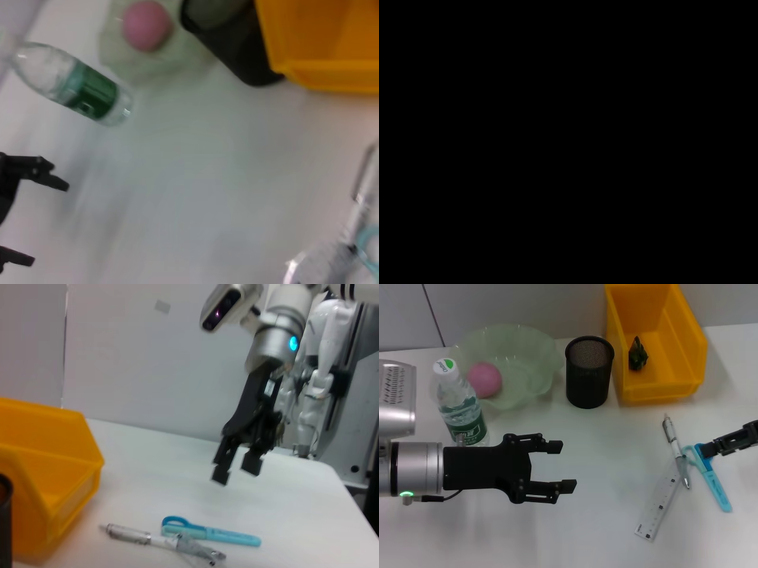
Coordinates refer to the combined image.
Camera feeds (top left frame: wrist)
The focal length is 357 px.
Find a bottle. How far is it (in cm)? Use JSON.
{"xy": [77, 86], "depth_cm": 41.6}
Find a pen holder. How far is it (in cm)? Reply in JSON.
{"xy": [231, 41], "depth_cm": 30.3}
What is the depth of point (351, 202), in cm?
27.5
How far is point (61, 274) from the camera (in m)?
0.45
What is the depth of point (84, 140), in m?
0.53
